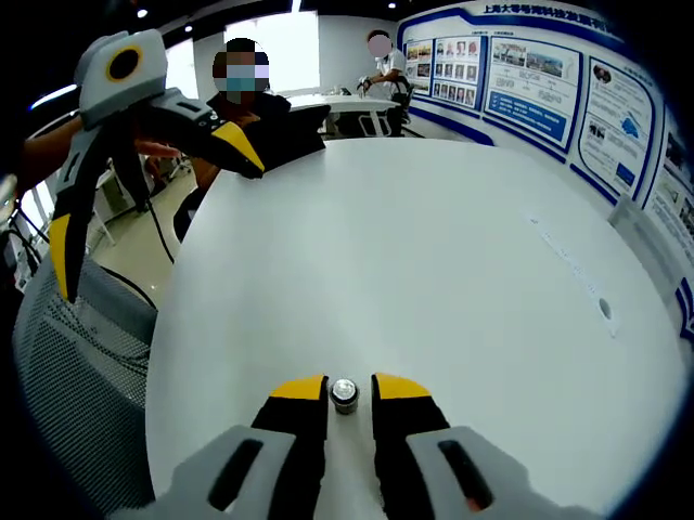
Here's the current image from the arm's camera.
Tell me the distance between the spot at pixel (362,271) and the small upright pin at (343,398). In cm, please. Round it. 15 centimeters
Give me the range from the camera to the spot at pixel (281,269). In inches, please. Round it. 9 inches
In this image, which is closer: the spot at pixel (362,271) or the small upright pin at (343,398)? The small upright pin at (343,398)
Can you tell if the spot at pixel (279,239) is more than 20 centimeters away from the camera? Yes
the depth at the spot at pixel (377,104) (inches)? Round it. 63 inches
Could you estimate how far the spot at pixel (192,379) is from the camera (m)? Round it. 0.15 meters
